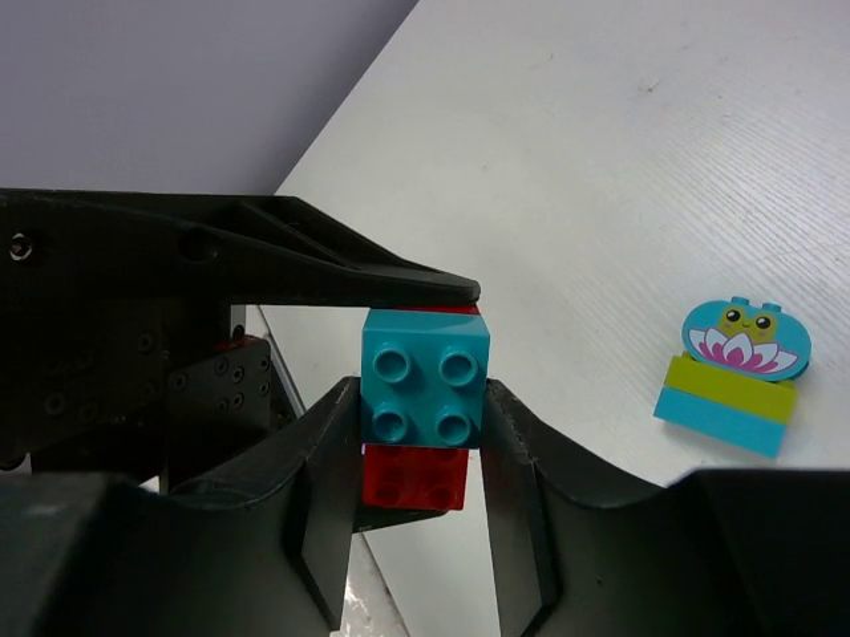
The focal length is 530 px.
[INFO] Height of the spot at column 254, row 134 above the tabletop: 1.4 inches
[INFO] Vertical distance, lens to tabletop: 14.3 inches
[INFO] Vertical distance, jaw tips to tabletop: 9.5 inches
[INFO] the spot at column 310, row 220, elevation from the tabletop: 9.9 inches
